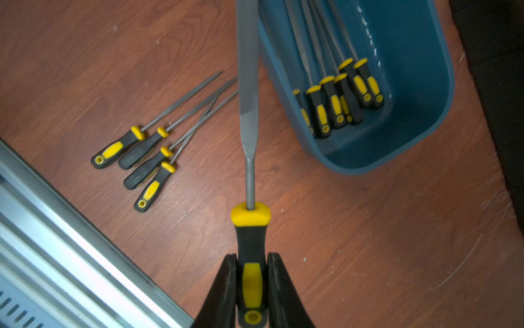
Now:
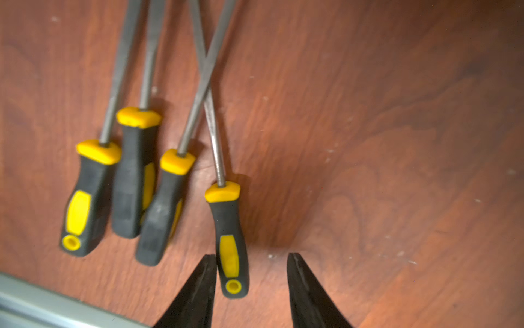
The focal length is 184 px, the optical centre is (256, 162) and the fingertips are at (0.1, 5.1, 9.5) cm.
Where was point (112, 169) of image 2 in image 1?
[139, 141]
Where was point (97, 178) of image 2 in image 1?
[131, 141]
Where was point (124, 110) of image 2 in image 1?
[160, 127]
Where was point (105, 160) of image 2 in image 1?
[139, 137]
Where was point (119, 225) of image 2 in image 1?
[124, 161]
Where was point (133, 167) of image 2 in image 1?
[149, 145]
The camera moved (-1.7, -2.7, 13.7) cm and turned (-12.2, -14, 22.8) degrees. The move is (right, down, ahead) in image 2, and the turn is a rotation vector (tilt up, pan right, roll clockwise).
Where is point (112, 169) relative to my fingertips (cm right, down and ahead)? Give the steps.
Same point in image 1: (139, 141)
Lens distortion: small
Corrected for the turn = (139, 141) rotated by (12.2, 14, -22.8) degrees = (186, 141)
Shift in x = 186 − 112 = 74 px
Pixels from centre = 186 − 256 = -70 px
Depth = (focal length × move right − pixels from centre × move ahead) ÷ shift = (184 × (-1.7) − (-70) × 13.7) ÷ 74 = (-312.8 − (-959)) ÷ 74 = 646.2 ÷ 74 = 8.7 cm
Right of the camera = (x − centre x) × depth ÷ focal length = (112 − 256) × 8.7 ÷ 184 = -6.8 cm
Down from the camera = (y − centre y) × depth ÷ focal length = (169 − 162) × 8.7 ÷ 184 = 0.3 cm
Offset = (right, down, depth) − fingertips = (-6.8, 0.3, 8.7) − (0.1, 5.1, 9.5) = (-6.9, -4.8, -0.8) cm
Between the fingers? no
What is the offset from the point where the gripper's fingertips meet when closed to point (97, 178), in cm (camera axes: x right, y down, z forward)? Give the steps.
Same point in image 1: (131, 141)
Lens distortion: small
Corrected for the turn = (131, 141) rotated by (12.2, 14, -22.8) degrees = (180, 143)
Shift in x = 180 − 97 = 83 px
Pixels from centre = 180 − 256 = -76 px
Depth = (focal length × move right − pixels from centre × move ahead) ÷ shift = (184 × (-1.7) − (-76) × 13.7) ÷ 83 = (-312.8 − (-1041.2)) ÷ 83 = 728.4 ÷ 83 = 8.8 cm
Right of the camera = (x − centre x) × depth ÷ focal length = (97 − 256) × 8.8 ÷ 184 = -7.6 cm
Down from the camera = (y − centre y) × depth ÷ focal length = (178 − 162) × 8.8 ÷ 184 = 0.8 cm
Offset = (right, down, depth) − fingertips = (-7.6, 0.8, 8.8) − (0.1, 5.1, 9.5) = (-7.7, -4.3, -0.7) cm
Between the fingers? no
